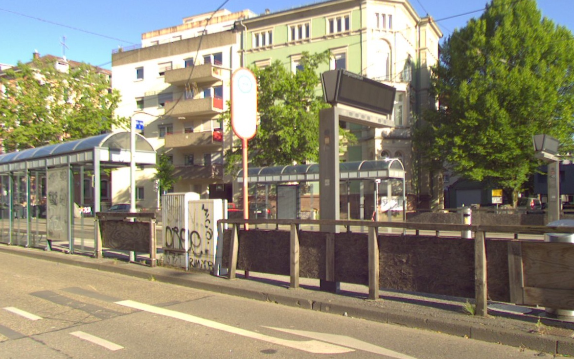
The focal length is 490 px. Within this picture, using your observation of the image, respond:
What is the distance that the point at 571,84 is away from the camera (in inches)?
1247

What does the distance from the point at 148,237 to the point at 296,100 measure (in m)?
29.5

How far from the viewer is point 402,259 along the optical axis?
6.17 m

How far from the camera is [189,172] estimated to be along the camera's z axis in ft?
136

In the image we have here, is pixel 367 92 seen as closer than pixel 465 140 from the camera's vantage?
Yes

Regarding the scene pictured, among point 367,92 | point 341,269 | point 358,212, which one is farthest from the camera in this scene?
point 358,212

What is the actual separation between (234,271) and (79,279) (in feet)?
10.3

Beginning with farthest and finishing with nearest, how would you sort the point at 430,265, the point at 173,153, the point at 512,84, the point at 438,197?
1. the point at 173,153
2. the point at 438,197
3. the point at 512,84
4. the point at 430,265

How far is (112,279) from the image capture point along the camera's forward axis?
9.28m

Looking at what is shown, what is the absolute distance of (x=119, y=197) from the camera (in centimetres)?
4735

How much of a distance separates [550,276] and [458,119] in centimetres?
2716

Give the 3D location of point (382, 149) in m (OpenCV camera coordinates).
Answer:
(6.75, -2.07, 34.37)

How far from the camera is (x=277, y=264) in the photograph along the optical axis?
301 inches

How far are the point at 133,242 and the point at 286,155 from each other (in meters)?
23.1

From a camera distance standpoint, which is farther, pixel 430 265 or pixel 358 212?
pixel 358 212

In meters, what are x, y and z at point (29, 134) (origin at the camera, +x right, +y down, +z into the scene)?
(-20.87, -3.52, 40.19)

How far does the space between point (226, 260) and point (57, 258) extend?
5.46 metres

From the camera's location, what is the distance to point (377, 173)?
18691 mm

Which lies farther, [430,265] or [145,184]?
[145,184]

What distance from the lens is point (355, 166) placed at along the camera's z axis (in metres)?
35.8

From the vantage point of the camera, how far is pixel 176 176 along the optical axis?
4205 centimetres

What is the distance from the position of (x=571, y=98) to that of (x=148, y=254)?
97.0 ft

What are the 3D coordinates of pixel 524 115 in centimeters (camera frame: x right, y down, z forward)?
(1370, -359, 2806)
